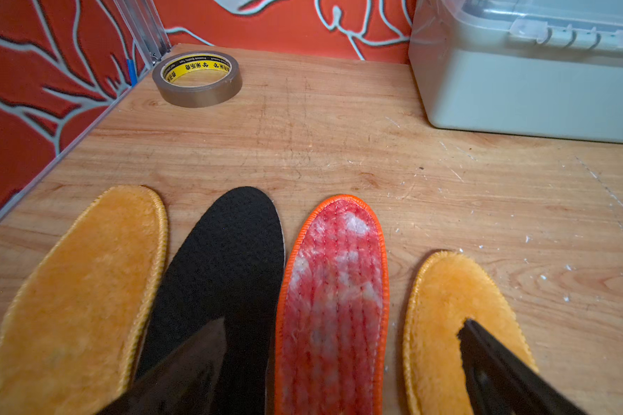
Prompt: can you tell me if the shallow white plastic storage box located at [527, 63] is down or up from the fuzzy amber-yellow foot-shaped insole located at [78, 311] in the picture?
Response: Up.

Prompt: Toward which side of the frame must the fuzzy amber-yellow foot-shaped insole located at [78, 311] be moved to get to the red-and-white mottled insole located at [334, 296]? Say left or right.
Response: Right.

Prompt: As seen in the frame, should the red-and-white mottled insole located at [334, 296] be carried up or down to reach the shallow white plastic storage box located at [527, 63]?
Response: Up.

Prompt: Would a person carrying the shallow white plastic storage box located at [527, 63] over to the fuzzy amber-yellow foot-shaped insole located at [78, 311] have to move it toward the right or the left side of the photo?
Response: Left.

